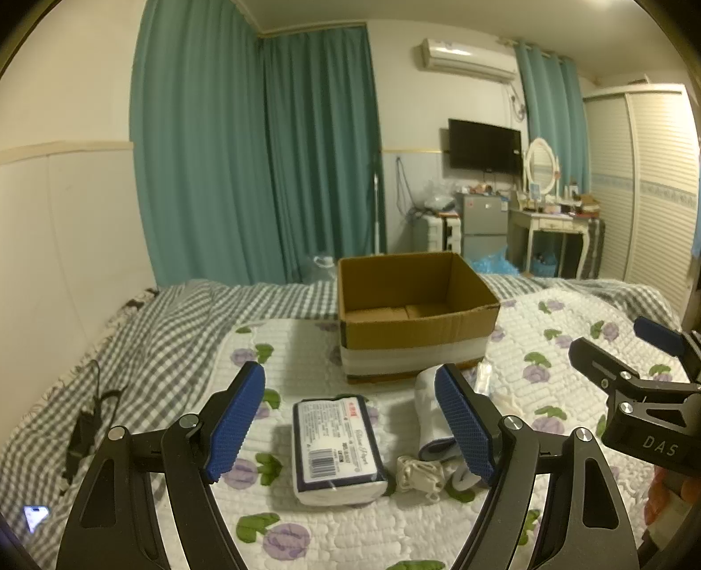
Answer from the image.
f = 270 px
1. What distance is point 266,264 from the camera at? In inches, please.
About 76.0 inches
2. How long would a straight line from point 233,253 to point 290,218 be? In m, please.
About 0.909 metres
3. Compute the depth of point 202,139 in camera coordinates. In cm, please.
About 104.0 centimetres
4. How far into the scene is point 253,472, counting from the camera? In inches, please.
About 9.2 inches
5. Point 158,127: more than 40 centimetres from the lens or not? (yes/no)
Yes
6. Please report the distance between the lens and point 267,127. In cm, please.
About 191.3 centimetres
